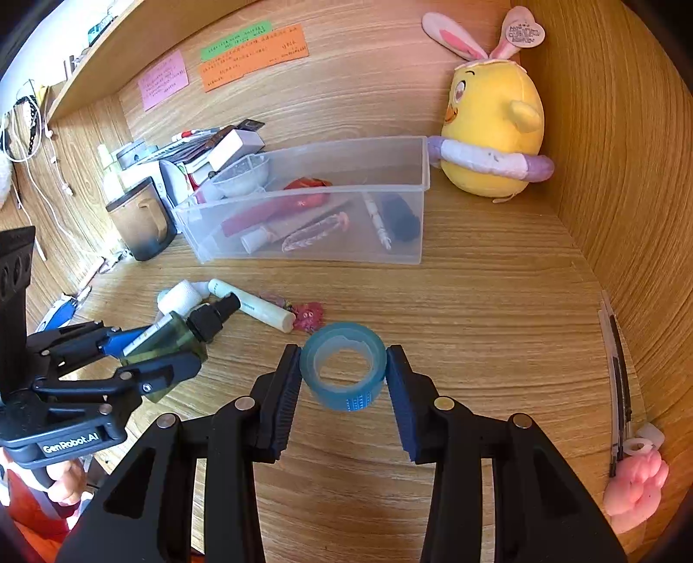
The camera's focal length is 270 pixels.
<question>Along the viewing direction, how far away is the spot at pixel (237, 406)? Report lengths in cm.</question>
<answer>Approx. 7.3 cm</answer>
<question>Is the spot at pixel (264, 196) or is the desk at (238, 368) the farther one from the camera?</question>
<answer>The spot at pixel (264, 196)</answer>
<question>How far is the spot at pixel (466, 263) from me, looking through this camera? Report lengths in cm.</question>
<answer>Approx. 21.3 cm</answer>
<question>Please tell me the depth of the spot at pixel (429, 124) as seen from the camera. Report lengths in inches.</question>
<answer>Approx. 13.4 in</answer>
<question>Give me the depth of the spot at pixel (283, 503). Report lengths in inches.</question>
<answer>Approx. 4.2 in</answer>
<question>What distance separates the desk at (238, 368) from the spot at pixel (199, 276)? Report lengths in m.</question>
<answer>Approx. 0.154 m</answer>
